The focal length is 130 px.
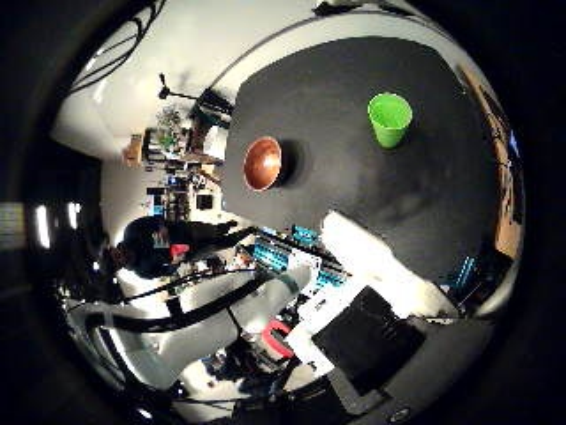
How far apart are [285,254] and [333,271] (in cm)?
22.5

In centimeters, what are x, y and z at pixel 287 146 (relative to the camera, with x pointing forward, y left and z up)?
(47.9, -1.8, 23.8)

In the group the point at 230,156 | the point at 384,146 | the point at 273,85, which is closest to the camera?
the point at 384,146

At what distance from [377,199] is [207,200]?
313.2 cm

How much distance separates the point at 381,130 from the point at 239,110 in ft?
2.632

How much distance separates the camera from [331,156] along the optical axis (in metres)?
0.379

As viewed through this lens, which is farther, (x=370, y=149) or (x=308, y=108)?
(x=308, y=108)

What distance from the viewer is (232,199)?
701 millimetres

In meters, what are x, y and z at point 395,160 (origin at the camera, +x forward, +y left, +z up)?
(0.270, -0.289, 0.126)

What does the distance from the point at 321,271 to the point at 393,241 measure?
311 millimetres

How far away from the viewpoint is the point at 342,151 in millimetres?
358

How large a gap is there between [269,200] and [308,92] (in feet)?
1.488

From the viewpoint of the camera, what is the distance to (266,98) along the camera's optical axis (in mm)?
546

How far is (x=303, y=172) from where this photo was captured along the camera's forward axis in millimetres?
440

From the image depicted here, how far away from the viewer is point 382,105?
0.628 feet

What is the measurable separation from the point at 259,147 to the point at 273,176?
0.118 m

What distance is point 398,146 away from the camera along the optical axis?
0.259 metres

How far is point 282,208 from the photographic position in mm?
497

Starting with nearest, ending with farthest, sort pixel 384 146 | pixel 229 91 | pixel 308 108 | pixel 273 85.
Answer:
pixel 384 146 < pixel 308 108 < pixel 273 85 < pixel 229 91

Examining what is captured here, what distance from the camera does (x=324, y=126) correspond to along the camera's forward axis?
38.5 centimetres

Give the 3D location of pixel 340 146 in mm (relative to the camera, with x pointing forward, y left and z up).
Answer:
(360, -171, 188)

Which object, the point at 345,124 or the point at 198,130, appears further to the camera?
the point at 198,130

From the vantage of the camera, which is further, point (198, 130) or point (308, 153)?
point (198, 130)
